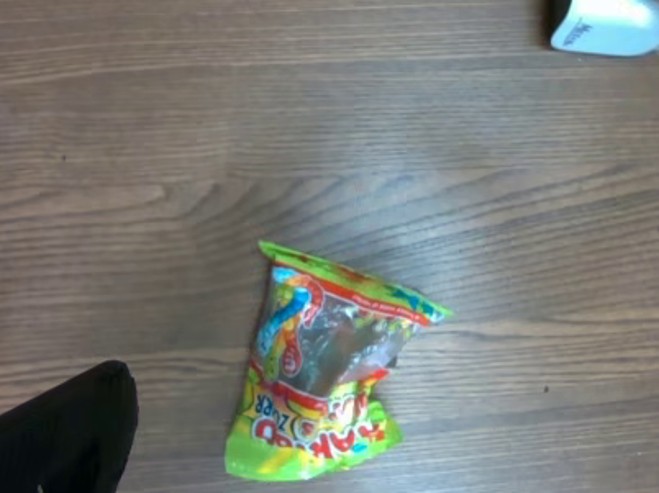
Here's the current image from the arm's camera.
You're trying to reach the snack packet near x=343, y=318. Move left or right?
Left
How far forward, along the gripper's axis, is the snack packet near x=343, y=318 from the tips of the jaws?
~22.5 centimeters
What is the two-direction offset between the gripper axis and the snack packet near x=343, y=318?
4.5 centimeters to the left, 16.0 centimeters down
